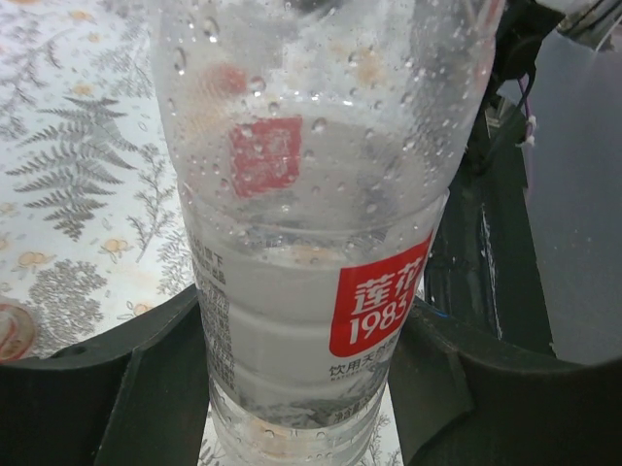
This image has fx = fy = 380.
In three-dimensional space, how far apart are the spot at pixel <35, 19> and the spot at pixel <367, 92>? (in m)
0.505 metres or so.
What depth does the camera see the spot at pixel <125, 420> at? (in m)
It's roughly 0.070 metres from the lens.
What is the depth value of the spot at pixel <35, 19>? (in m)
That's 0.404 metres.
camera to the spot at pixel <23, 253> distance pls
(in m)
It's roughly 0.289 metres from the lens.
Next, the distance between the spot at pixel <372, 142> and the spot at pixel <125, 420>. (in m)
approx 0.066 metres
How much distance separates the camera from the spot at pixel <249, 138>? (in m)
About 0.057 metres.
